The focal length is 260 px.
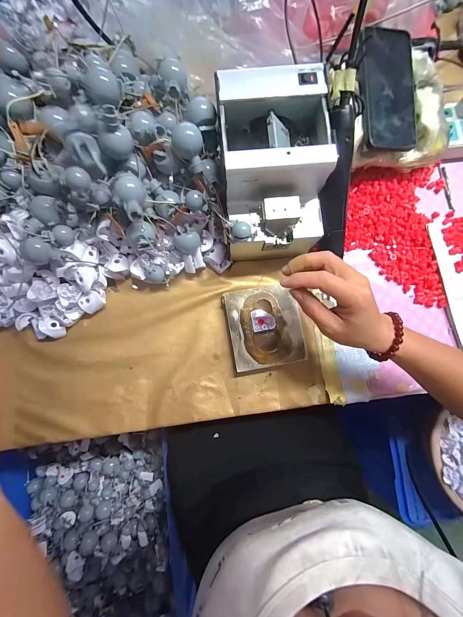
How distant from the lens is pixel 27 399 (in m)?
0.384

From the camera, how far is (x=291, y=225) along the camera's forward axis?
0.331 meters

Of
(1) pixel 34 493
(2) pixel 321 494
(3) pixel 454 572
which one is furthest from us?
(1) pixel 34 493

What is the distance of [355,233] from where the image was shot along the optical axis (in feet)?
1.345

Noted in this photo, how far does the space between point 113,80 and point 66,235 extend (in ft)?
0.612

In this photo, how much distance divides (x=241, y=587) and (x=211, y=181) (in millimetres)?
409

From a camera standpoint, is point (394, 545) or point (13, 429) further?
point (13, 429)

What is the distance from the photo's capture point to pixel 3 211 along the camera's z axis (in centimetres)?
34.0

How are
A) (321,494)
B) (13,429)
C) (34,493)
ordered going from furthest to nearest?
(34,493)
(321,494)
(13,429)

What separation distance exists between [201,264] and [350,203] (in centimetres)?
26.0

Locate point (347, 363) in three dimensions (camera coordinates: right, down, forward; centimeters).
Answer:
(17.7, 8.5, 39.4)

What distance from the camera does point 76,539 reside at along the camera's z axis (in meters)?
0.567

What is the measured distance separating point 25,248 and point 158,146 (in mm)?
206

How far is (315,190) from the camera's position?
34.0 centimetres

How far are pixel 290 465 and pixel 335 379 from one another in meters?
0.257

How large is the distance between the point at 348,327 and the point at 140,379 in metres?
0.301

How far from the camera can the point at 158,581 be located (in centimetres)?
57.0

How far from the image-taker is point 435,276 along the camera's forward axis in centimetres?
40.7

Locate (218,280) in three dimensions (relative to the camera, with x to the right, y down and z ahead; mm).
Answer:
(-20, -45, 406)

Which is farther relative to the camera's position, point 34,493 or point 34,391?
point 34,493

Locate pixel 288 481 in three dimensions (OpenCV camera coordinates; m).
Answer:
(0.115, 0.352, 0.523)

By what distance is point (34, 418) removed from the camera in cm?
38.2

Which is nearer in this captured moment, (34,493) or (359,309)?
(359,309)
